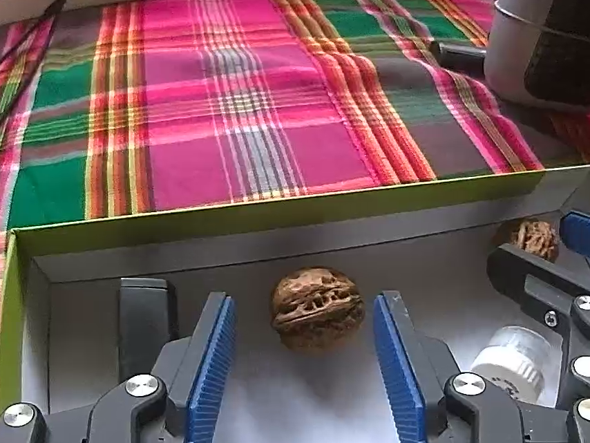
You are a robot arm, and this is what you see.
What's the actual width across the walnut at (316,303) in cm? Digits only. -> 2.9
